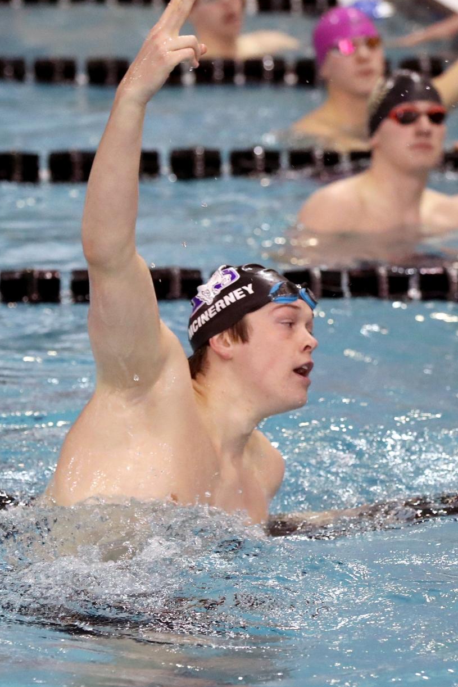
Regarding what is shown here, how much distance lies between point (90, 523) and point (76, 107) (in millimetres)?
10594

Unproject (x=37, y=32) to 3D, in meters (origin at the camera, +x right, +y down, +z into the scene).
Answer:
(-1.42, -2.31, 19.65)

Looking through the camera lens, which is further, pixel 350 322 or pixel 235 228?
pixel 235 228

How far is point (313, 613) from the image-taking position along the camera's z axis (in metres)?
5.89

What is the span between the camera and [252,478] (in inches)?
264

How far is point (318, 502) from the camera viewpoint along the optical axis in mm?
7603

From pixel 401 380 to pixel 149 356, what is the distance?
3.57 m

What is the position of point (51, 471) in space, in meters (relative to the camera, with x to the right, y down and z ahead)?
(-0.51, 0.37, 7.64)

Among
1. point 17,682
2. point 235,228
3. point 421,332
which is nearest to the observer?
point 17,682

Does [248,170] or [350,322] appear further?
[248,170]

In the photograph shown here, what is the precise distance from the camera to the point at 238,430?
6.39 m

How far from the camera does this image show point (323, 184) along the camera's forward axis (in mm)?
13378

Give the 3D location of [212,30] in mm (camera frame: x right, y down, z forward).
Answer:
(-107, -2059, 17406)

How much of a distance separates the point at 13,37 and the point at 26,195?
6.50m

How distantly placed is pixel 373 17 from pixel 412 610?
40.8 ft

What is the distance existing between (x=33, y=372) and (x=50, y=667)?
3.92 metres

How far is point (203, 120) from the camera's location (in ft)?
52.5

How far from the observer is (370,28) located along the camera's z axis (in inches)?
569

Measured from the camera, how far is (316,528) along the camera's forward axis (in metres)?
6.83

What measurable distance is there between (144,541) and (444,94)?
6.89 metres

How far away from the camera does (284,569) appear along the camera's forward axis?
6.29 metres

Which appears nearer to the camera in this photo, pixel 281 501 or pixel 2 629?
pixel 2 629

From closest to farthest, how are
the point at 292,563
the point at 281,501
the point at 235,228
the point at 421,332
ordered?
the point at 292,563
the point at 281,501
the point at 421,332
the point at 235,228
